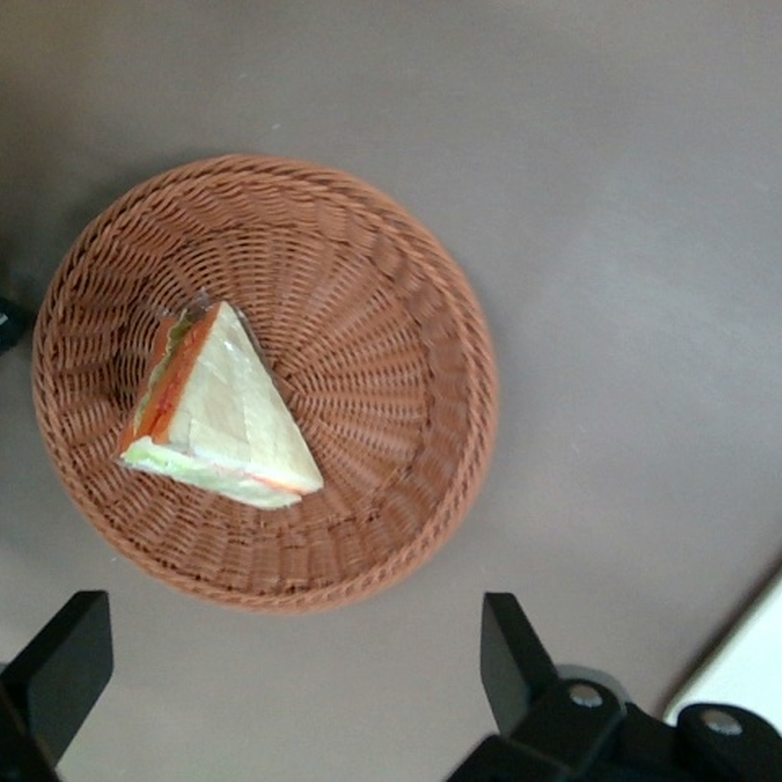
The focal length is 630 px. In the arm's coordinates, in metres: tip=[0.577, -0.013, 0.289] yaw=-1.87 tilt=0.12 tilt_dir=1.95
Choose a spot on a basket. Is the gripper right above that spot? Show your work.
Basket: pixel (417, 277)
Spot straight below the gripper: (366, 380)
Gap right in the image ≈ 0.033 m
Gap up in the image ≈ 0.070 m
Image right, in the arm's axes = (cos(yaw), sin(yaw)) = (cos(-1.87), sin(-1.87)) = (-0.295, -0.956)
Image up, in the arm's axes = (-sin(yaw), cos(yaw)) = (0.956, -0.295)
Move = gap right · image right + gap up · image up = 0.033 · (-0.295, -0.956) + 0.070 · (0.956, -0.295) = (0.057, -0.052) m
Target = tip + move = (0.577, -0.013) + (0.057, -0.052) = (0.634, -0.065) m
Distance to move = √(0.057² + (-0.052)²) = 0.077 m
Lined up (within 0.02 m)? 0.077 ≥ 0.02, so no
